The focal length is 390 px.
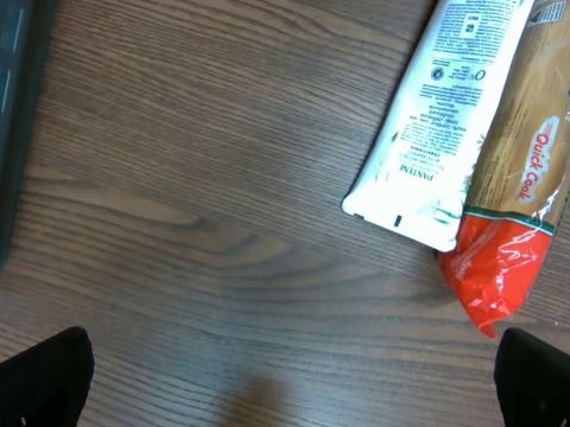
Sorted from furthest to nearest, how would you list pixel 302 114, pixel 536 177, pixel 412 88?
pixel 302 114
pixel 412 88
pixel 536 177

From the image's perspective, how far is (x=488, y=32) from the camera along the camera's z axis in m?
0.220

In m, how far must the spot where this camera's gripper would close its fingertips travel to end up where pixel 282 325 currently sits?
0.190

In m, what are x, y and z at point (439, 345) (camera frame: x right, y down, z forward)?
(0.112, 0.096, 0.276)

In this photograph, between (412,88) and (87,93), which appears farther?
(87,93)

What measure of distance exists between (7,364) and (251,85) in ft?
0.757

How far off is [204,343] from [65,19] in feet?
0.824

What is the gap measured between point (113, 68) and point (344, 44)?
16.3 cm

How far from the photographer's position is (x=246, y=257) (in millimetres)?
277

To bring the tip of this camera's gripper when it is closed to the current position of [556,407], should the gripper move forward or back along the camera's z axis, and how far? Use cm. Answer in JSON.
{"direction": "back", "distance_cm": 2.6}

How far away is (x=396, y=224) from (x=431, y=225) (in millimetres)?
23

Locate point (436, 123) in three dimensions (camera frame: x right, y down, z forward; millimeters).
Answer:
(94, -56, 238)

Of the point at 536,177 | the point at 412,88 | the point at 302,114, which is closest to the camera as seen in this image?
the point at 536,177

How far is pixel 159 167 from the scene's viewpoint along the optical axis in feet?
0.902

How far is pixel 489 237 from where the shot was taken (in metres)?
0.219

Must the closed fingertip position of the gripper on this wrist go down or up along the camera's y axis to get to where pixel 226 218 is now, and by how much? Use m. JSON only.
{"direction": "up", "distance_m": 0.030}

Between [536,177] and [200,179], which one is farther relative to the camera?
[200,179]

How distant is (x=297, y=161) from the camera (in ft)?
0.892

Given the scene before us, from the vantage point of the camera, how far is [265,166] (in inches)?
10.74

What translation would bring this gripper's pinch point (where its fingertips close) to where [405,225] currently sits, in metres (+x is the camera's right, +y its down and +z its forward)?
(0.079, -0.026, 0.155)

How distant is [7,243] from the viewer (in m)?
0.278

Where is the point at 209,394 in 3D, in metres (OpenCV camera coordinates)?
(-0.056, 0.134, 0.283)

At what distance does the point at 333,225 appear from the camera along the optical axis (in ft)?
0.898

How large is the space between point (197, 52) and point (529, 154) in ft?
0.725

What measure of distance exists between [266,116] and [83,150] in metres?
0.133

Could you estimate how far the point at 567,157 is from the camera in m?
0.208
